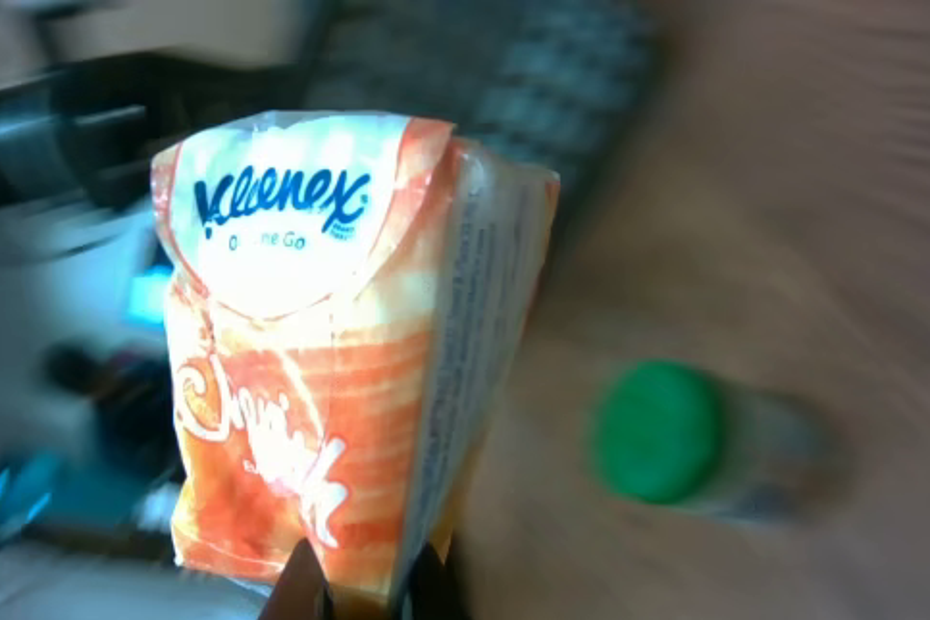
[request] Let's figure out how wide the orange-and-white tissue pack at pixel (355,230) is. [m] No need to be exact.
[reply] Side to side, the width of the orange-and-white tissue pack at pixel (355,230) is about 0.05 m.
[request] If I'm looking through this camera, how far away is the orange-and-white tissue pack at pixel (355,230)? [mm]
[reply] The estimated depth of the orange-and-white tissue pack at pixel (355,230) from the camera is 75 mm.
